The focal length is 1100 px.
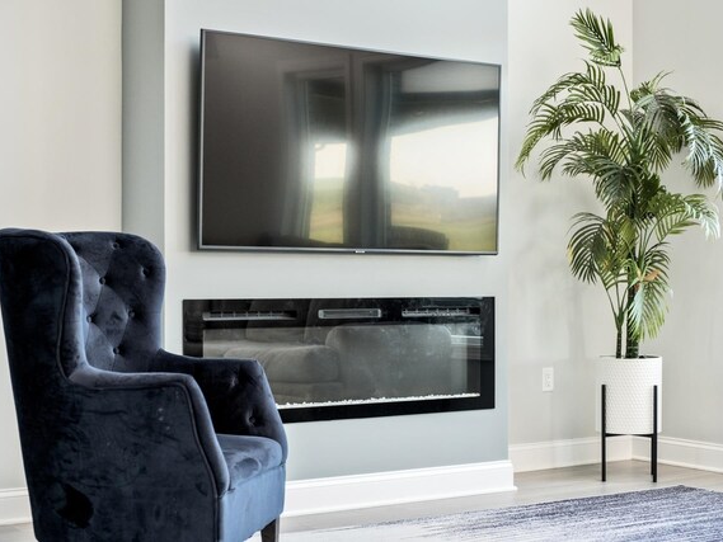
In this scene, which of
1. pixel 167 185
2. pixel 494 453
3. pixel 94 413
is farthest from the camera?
pixel 494 453

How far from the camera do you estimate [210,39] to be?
416 centimetres

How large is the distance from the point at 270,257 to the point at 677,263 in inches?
94.1

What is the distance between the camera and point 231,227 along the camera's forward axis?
4.21m

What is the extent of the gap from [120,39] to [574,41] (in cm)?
243

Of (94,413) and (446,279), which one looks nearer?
(94,413)

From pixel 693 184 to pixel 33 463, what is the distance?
12.2ft

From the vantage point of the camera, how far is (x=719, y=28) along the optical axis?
5.50 m

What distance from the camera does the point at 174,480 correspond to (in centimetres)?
287

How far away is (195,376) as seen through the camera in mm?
3457

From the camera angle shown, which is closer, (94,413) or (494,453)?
(94,413)

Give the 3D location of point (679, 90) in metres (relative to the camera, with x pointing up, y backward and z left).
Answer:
(0.95, -5.71, -1.67)

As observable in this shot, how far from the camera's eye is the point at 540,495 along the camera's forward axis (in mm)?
4765

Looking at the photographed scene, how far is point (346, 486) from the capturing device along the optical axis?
4459mm

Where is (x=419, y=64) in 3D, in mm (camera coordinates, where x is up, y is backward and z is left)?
(882, -4661, -249)

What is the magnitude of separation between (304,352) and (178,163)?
0.91 m

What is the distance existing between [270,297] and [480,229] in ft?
3.41

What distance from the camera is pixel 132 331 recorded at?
3507 mm

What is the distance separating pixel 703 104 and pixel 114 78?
9.73ft

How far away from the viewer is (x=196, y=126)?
13.7 feet

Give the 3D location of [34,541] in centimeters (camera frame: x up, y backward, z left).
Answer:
(-96, -389, 115)

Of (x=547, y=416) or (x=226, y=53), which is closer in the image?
(x=226, y=53)

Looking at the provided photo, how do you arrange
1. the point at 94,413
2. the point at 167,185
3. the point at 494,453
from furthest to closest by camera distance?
the point at 494,453, the point at 167,185, the point at 94,413
